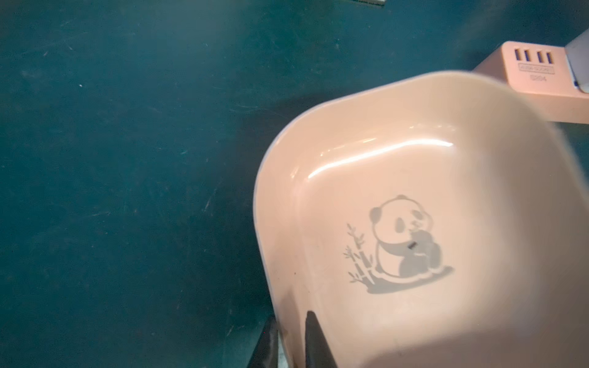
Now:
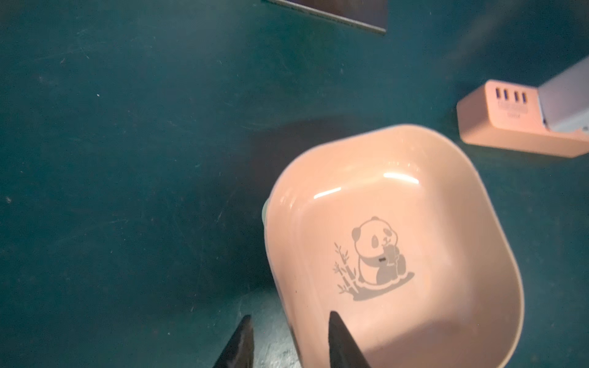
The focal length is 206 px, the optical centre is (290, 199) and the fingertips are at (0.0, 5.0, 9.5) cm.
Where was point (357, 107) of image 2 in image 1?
[355, 82]
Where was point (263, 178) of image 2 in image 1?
[253, 163]
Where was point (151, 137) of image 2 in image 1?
[134, 125]
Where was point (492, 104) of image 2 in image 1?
[511, 67]
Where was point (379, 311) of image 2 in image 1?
[401, 309]
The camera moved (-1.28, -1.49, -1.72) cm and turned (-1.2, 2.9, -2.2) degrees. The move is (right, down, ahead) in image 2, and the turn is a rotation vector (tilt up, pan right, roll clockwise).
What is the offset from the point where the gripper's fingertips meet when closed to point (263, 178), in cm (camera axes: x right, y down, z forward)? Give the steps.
In image 1: (253, 163)
Lens distortion: small
Without the rotation = (253, 163) rotated by (1.2, -2.9, 2.2) degrees = (243, 157)
Parallax in y = 157 − 178 = -21 px
Pixels from centre = 157 − 199 = -42 px
Depth = (focal length × move down − pixels from centre × move ahead) ÷ parallax = (206 × (-1.49) − (-42) × (-1.72)) ÷ (-21) = (-306.94 − 72.24) ÷ (-21) = -379.18 ÷ (-21) = 18.1 cm
Right of the camera = (x − centre x) × depth ÷ focal length = (263 − 290) × 18.1 ÷ 206 = -2.4 cm
Down from the camera = (y − centre y) × depth ÷ focal length = (178 − 199) × 18.1 ÷ 206 = -1.8 cm
From the fingertips = (right, down, depth) − fingertips = (-2.4, -1.8, 18.1) − (0.0, 5.0, 9.5) = (-2.4, -6.8, 8.6) cm
Between the fingers? no
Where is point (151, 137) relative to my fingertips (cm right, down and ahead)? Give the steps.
In image 1: (134, 125)
Lens distortion: small
Without the rotation = (134, 125) rotated by (1.2, -2.9, 2.2) degrees = (119, 110)
Parallax in x = 119 − 151 = -32 px
Pixels from centre = 119 − 290 = -171 px
Depth = (focal length × move right − pixels from centre × move ahead) ÷ parallax = (206 × (-1.28) − (-171) × (-1.72)) ÷ (-32) = (-263.68 − 294.12) ÷ (-32) = -557.8 ÷ (-32) = 17.4 cm
Right of the camera ≈ -11.8 cm
Down from the camera ≈ -4.9 cm
From the fingertips = (right, down, depth) − fingertips = (-11.8, -4.9, 17.4) − (0.0, 5.0, 9.5) = (-11.8, -9.9, 7.9) cm
Between the fingers? no
